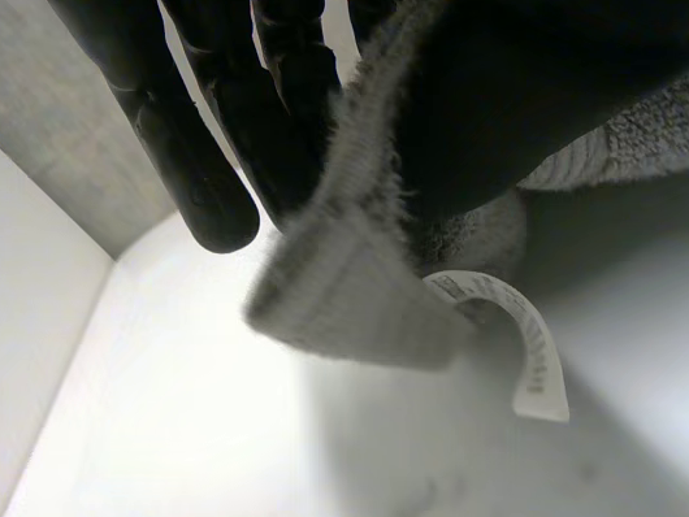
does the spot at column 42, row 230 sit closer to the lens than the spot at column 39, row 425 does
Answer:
no
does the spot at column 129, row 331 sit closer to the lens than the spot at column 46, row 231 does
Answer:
yes
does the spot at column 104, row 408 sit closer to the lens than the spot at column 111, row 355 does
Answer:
yes
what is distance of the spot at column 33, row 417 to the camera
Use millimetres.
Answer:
412 mm
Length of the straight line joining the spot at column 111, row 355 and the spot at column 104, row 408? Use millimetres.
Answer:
75 mm
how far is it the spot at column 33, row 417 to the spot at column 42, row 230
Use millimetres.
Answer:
246 mm
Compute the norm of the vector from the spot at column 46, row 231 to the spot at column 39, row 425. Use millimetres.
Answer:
255 mm
